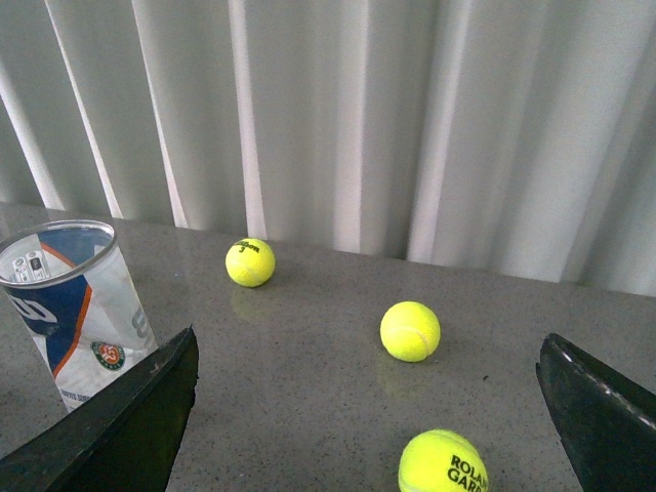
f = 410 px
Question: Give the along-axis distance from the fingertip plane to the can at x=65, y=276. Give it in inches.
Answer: Around 5.5 in

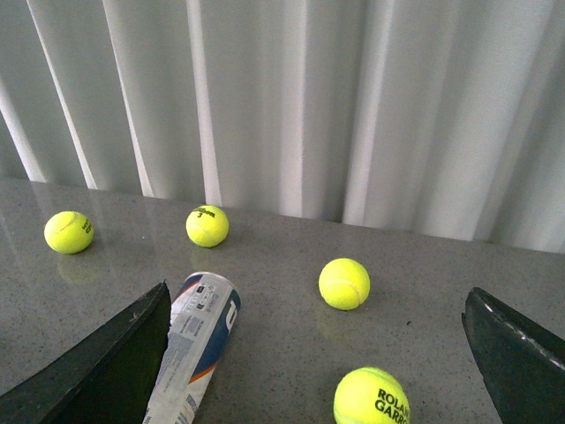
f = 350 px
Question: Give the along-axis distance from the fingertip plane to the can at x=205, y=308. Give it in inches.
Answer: Around 8.0 in

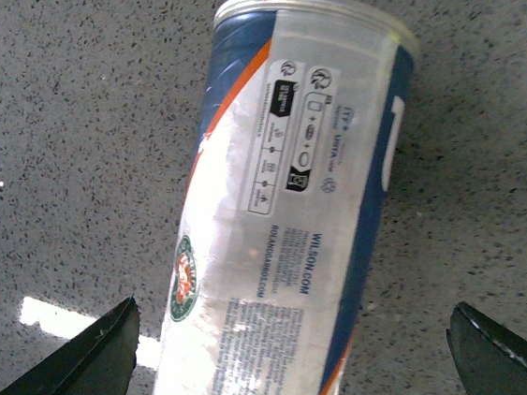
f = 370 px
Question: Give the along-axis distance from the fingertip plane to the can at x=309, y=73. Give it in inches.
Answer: Around 1.7 in

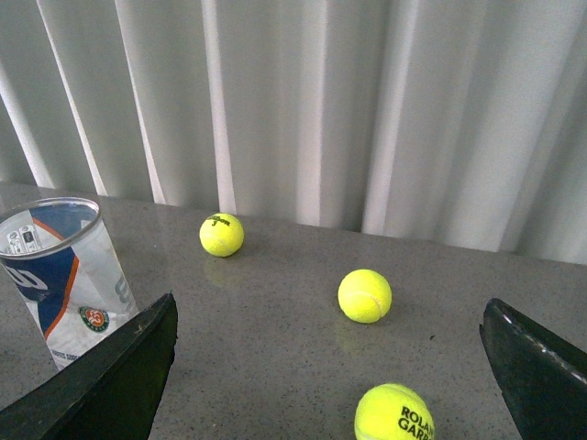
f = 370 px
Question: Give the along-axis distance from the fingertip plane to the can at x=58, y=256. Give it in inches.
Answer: Around 5.5 in

